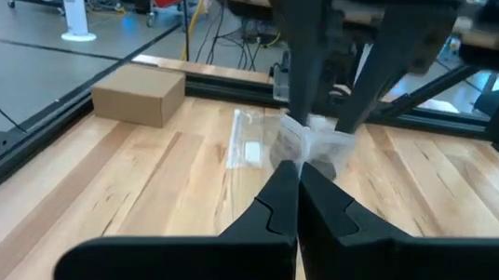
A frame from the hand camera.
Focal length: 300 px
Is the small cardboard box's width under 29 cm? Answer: yep
